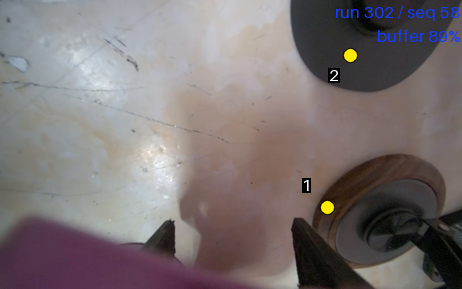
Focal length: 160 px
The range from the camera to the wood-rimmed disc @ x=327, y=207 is 11 cm.
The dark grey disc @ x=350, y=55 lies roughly 11 cm from the fingertips.
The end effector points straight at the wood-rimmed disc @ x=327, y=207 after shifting 6 cm right and 0 cm up.
